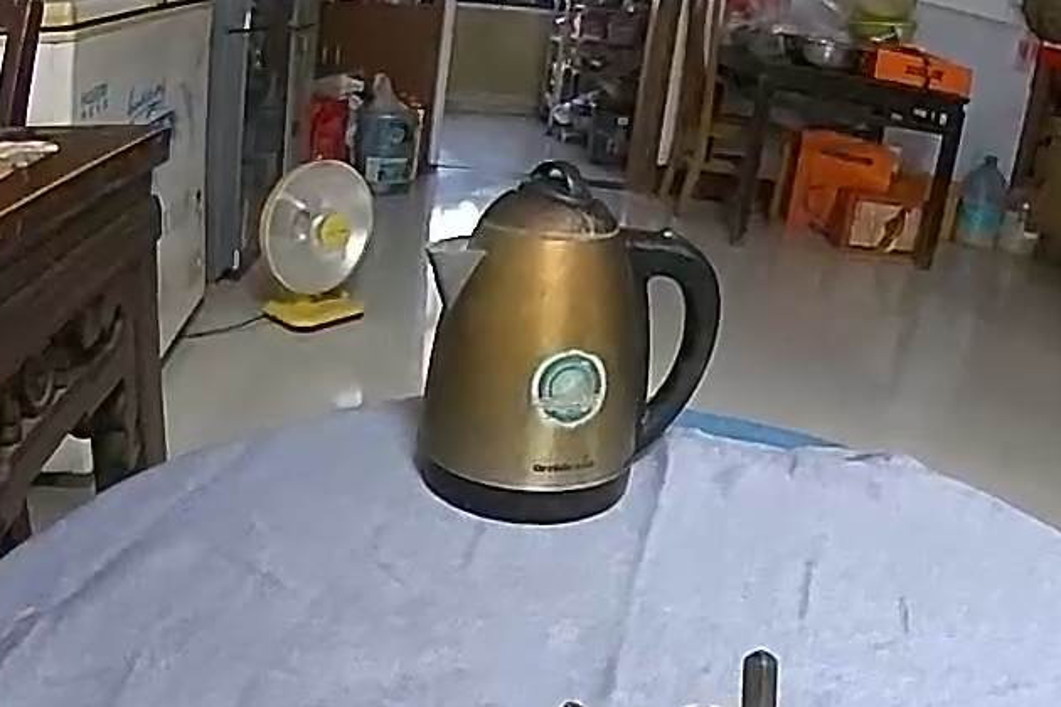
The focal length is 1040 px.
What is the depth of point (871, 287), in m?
3.79
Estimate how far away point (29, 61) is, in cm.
106.1
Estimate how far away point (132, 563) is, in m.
0.59
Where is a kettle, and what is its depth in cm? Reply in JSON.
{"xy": [541, 409], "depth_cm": 67.7}
